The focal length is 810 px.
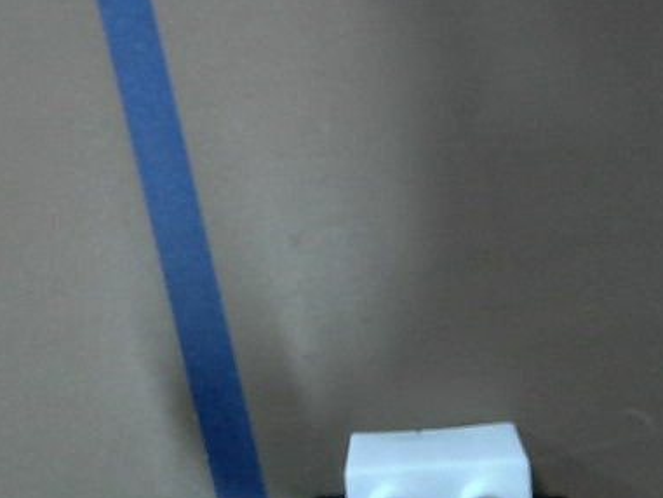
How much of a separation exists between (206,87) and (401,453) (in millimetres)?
77

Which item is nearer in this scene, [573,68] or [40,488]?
[573,68]

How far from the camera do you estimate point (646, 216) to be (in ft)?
0.491

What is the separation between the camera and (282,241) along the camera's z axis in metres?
0.157

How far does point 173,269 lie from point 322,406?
0.040 metres

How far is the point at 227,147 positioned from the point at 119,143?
0.021 metres

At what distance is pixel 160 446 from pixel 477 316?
6.8 cm

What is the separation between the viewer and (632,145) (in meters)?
0.148

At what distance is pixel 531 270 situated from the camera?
15.3 cm

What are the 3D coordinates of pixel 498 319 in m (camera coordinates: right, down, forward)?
(0.032, 0.014, 0.155)

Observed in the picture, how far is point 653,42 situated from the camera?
0.146 metres

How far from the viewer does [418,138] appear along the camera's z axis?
15.2cm

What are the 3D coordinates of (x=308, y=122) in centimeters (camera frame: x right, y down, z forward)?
(-0.4, -2.4, 15.4)

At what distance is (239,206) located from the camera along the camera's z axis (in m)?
0.157

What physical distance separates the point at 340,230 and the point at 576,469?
0.217 feet

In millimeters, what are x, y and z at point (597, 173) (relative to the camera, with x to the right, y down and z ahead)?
(50, -14, 150)

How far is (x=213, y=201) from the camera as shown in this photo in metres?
0.158

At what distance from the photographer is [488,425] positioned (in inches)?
6.18

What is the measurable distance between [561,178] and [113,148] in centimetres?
8.6
